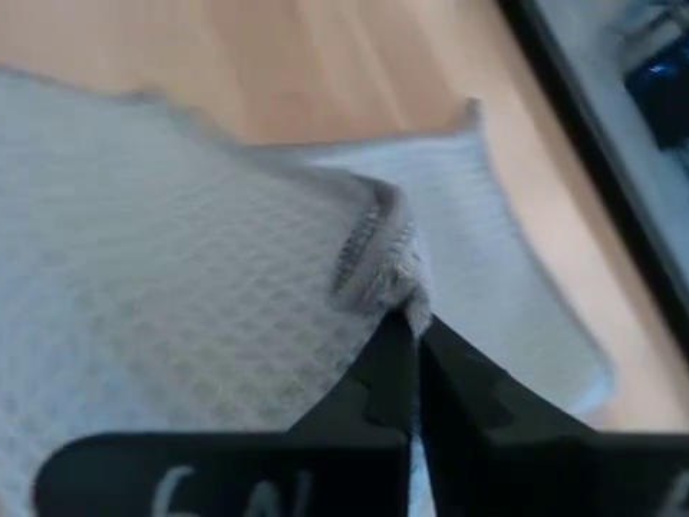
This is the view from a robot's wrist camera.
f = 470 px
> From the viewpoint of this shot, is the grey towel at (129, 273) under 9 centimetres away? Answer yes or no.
no
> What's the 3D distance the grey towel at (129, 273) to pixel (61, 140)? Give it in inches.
2.2 inches
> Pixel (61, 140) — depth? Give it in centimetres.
17.3 centimetres
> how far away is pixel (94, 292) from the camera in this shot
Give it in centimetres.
16.0 centimetres
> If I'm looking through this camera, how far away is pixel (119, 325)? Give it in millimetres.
159 millimetres
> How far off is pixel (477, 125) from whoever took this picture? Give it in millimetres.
290 millimetres
